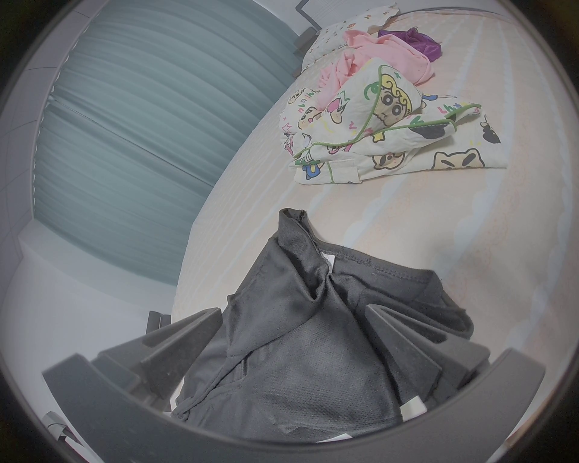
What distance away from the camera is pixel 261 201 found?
32.5cm

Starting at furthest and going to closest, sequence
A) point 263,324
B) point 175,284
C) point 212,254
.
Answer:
point 175,284, point 212,254, point 263,324

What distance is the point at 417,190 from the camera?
11.0cm

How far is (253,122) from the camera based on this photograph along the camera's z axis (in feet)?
3.99

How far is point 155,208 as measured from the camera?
1.30 metres

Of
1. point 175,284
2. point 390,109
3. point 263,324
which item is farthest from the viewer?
point 175,284

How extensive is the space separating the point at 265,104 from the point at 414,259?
160.7 centimetres

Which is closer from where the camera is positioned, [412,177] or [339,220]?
[412,177]

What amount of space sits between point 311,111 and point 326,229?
0.19 m

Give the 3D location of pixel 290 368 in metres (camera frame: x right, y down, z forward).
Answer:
(0.001, 0.120, 0.110)

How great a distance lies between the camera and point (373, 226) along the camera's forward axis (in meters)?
0.13

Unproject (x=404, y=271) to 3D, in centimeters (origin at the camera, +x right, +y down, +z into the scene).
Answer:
(8.5, 2.9, 9.7)

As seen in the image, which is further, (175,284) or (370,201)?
(175,284)

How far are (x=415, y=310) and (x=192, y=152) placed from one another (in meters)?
1.65

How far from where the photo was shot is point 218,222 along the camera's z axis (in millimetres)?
532

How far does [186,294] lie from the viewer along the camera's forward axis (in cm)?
52.5

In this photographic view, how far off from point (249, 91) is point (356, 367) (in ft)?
5.51

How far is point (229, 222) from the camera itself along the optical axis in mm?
434

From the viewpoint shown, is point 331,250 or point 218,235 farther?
point 218,235

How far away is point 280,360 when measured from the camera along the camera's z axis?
0.398 ft

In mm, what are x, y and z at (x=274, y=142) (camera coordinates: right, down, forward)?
(-43, -276, 443)

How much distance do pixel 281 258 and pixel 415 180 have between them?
153mm

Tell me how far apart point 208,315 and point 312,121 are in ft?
0.86
